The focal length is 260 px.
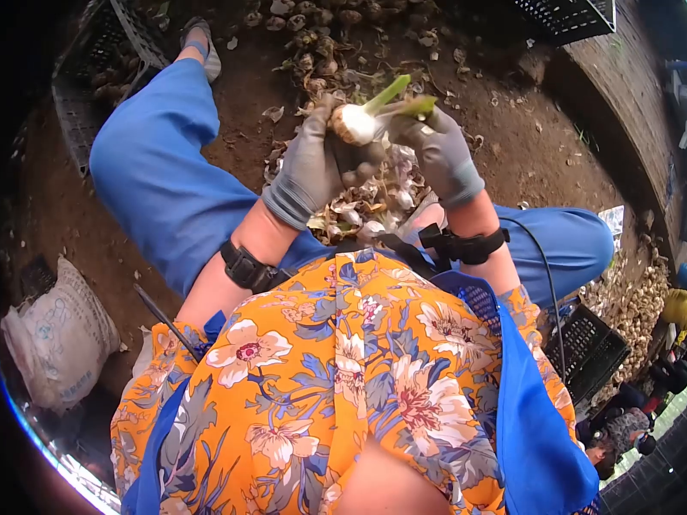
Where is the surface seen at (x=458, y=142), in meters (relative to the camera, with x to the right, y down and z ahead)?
(0.125, -0.130, 0.257)

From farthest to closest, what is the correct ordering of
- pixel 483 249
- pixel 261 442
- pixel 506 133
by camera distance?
pixel 506 133 > pixel 483 249 > pixel 261 442

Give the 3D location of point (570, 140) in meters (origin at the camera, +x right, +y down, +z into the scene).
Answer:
(0.731, -0.390, 0.562)

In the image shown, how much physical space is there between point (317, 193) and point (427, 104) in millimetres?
155

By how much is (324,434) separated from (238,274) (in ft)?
0.64

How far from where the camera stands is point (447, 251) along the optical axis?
1.076 feet

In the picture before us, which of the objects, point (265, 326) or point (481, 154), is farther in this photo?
point (481, 154)

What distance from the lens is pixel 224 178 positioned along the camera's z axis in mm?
323

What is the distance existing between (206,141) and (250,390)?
435 millimetres

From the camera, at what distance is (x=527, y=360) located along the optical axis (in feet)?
0.52

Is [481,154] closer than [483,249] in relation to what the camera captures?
No

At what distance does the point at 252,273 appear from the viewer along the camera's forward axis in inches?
11.23

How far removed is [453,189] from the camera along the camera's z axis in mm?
271

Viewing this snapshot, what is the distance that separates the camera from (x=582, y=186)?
62.6cm

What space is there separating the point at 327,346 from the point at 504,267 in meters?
0.24

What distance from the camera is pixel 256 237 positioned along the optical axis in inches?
10.99

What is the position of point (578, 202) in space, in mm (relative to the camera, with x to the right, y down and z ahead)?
(829, -195, 646)

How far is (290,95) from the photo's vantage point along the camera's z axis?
526mm

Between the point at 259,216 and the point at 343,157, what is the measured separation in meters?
0.12

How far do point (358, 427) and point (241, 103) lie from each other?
668 mm

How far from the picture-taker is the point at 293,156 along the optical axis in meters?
0.26

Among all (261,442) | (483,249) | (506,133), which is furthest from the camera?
(506,133)

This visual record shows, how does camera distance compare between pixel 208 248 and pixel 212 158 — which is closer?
pixel 208 248
